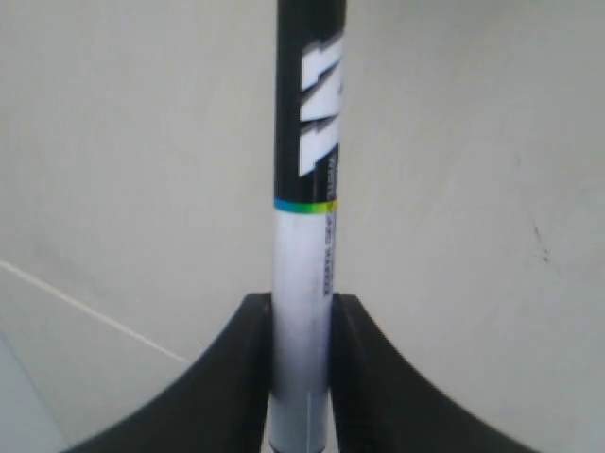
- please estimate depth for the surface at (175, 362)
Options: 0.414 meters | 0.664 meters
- 0.414 meters
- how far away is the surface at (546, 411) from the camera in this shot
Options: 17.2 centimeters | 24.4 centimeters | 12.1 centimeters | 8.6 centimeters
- 24.4 centimeters
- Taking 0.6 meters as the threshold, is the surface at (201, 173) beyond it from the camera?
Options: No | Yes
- No
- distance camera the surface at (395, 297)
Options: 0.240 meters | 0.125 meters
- 0.240 meters
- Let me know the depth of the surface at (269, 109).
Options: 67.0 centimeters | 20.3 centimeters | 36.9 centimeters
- 20.3 centimeters
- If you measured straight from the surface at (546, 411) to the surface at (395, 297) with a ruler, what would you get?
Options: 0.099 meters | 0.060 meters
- 0.099 meters
